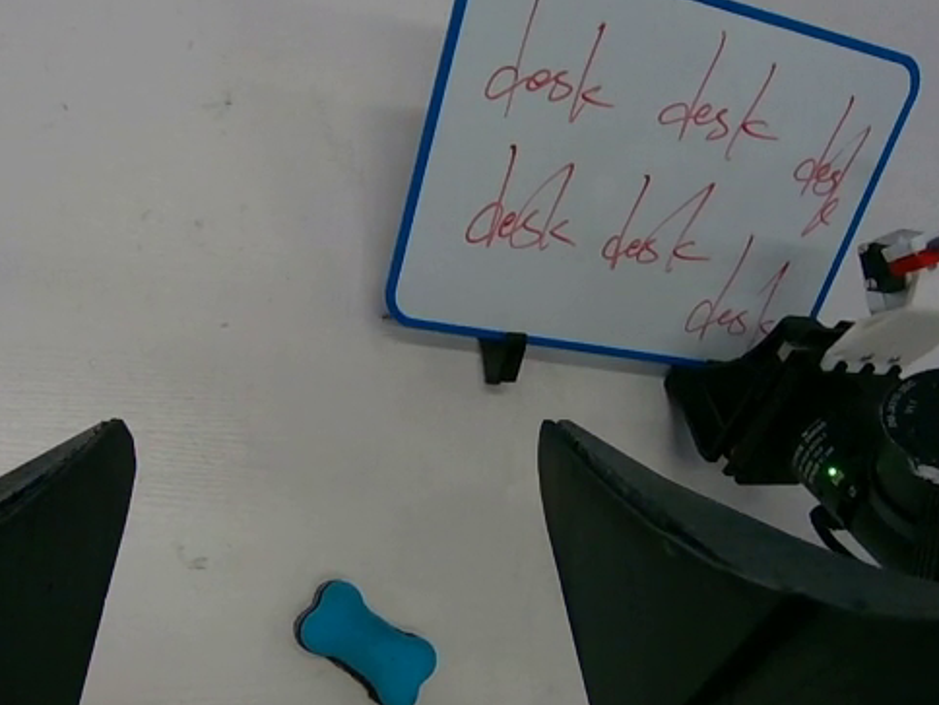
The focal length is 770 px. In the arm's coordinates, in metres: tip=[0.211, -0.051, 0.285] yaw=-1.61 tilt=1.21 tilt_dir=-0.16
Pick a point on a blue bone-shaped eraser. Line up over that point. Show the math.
Blue bone-shaped eraser: pixel (338, 628)
Going straight down, the gripper lands at: (193, 533)
Offset right in the image: about 0.074 m
Offset up in the image: about -0.046 m
Image right, in the arm's axes = (cos(yaw), sin(yaw)) = (cos(-1.61), sin(-1.61)) = (-0.039, -0.999)
Image up, in the arm's axes = (-sin(yaw), cos(yaw)) = (0.999, -0.039)
Move = offset right * image right + offset up * image up = 0.074 * (-0.039, -0.999) + (-0.046) * (0.999, -0.039) = (-0.049, -0.072) m
Goal = tip + move = (0.211, -0.051) + (-0.049, -0.072) = (0.162, -0.123) m
Distance to move = sqrt((-0.049)^2 + (-0.072)^2) = 0.087 m
Lined up before moving (within 0.02 m)? 0.087 >= 0.02, so no
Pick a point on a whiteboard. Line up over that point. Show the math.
Whiteboard: pixel (652, 156)
Going straight down, the gripper lands at: (193, 533)
Offset right in the image: about 0.218 m
Offset up in the image: about 0.201 m
Image right, in the arm's axes = (cos(yaw), sin(yaw)) = (cos(-1.61), sin(-1.61)) = (-0.039, -0.999)
Image up, in the arm's axes = (-sin(yaw), cos(yaw)) = (0.999, -0.039)
Move = offset right * image right + offset up * image up = 0.218 * (-0.039, -0.999) + 0.201 * (0.999, -0.039) = (0.192, -0.226) m
Goal = tip + move = (0.211, -0.051) + (0.192, -0.226) = (0.403, -0.277) m
Distance to move = sqrt(0.192^2 + (-0.226)^2) = 0.297 m
Lined up before moving (within 0.02 m)? 0.297 >= 0.02, so no
